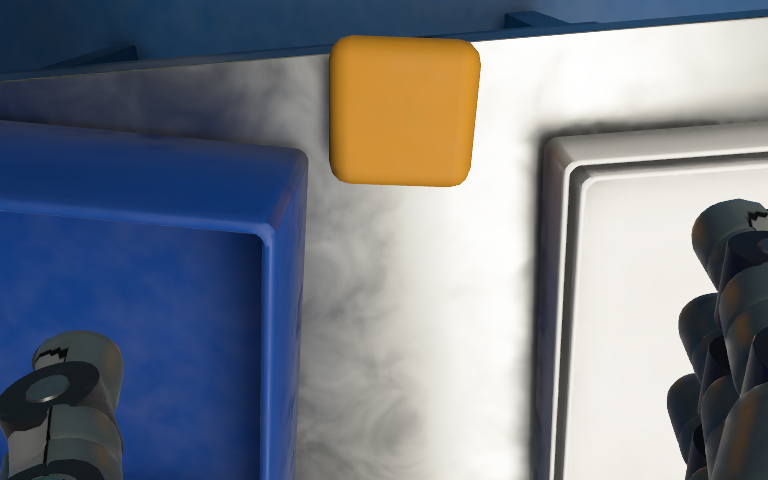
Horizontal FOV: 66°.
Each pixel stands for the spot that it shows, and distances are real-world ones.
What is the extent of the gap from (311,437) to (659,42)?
43.4cm

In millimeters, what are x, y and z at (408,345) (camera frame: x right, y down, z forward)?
(21, 90, 509)

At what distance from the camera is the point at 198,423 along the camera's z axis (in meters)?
0.538

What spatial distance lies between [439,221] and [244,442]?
0.277 meters

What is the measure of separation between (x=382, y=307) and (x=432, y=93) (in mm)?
189

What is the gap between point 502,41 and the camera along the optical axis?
15.86 inches

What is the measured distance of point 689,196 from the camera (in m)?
0.440

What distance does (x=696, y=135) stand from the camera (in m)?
0.402

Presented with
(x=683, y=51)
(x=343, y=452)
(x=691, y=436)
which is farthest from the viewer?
(x=343, y=452)

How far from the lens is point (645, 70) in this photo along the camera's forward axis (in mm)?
410

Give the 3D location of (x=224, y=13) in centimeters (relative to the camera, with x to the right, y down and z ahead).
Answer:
(-32.3, -45.9, 120.5)

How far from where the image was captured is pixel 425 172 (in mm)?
406

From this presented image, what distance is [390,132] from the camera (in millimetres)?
395

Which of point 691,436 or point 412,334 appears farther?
point 412,334

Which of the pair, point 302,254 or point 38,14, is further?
point 38,14

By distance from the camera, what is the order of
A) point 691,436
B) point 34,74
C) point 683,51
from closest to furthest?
point 691,436
point 683,51
point 34,74

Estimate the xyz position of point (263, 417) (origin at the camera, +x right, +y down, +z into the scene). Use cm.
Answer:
(-7.4, 10.9, 36.4)

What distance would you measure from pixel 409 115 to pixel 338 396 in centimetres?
27.0

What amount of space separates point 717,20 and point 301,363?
407mm

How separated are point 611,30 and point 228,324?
0.363 metres

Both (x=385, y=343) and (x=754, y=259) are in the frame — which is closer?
(x=754, y=259)

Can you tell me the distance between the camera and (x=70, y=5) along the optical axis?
1202 mm

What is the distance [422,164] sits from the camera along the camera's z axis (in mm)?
404
